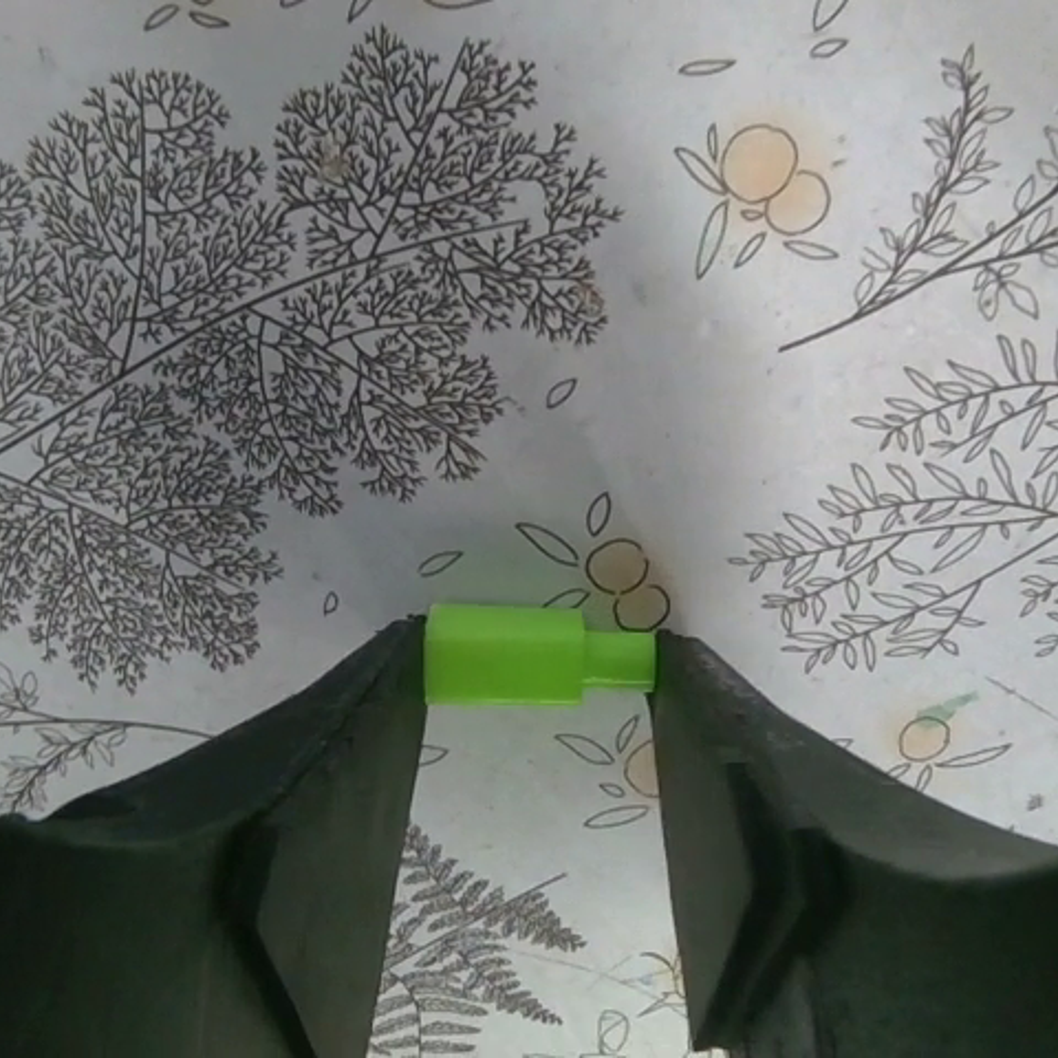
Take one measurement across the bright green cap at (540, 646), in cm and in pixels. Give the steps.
Actual span ≈ 1.4 cm
Edge pixels: (540, 609), (540, 704)
Apparent span = 704 - 609 = 95 px
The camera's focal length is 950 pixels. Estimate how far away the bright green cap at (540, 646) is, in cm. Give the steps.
Distance from the camera = focal length · actual span / apparent span = 950 · 1.4 / 95 = 14.0 cm
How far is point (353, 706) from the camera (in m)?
0.108
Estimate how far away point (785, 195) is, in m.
0.127
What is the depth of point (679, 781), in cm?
12.6
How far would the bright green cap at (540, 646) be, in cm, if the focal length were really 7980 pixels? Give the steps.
Distance from the camera = focal length · actual span / apparent span = 7980 · 1.4 / 95 = 117.6 cm
